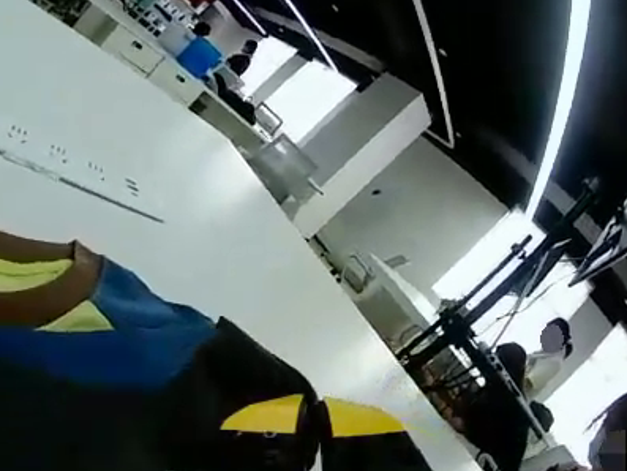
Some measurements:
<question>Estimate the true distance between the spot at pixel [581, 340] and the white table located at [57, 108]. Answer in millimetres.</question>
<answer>5216</answer>
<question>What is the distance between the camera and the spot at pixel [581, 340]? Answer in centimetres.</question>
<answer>328.3</answer>
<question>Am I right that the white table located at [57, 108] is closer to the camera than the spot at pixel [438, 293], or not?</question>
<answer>yes</answer>
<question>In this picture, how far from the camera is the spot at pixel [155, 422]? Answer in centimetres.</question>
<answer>12.5</answer>
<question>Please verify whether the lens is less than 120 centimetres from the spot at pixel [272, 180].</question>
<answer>no</answer>
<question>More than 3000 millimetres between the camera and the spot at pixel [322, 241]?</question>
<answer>yes</answer>
